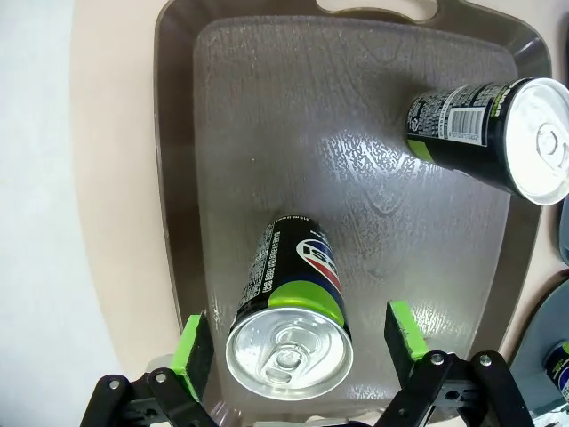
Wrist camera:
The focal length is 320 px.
(1) Has the upright can at pixel (x=293, y=298) got more than 20 centimetres of space between it and the camera?
Options: Yes | No
Solution: No
(2) Camera-to-point at (x=300, y=79) range?
Options: 13.0 centimetres | 20.0 centimetres
Solution: 20.0 centimetres
(3) Which object has the greater depth, the point at (x=132, y=317) or the point at (x=276, y=345)?
Options: the point at (x=276, y=345) | the point at (x=132, y=317)
Solution: the point at (x=132, y=317)
(4) Depth reading at the point at (x=68, y=344)?
Options: 29.0 centimetres | 44.7 centimetres
Solution: 29.0 centimetres
(5) Find the distance between the point at (x=174, y=392) and the camera.
Options: 8.5 centimetres | 5.3 centimetres | 21.4 centimetres | 13.5 centimetres
Solution: 8.5 centimetres
(6) Please tell me the depth of the point at (x=387, y=399) as seen from the camera.
Options: 118.9 centimetres | 28.9 centimetres | 58.6 centimetres
Solution: 28.9 centimetres
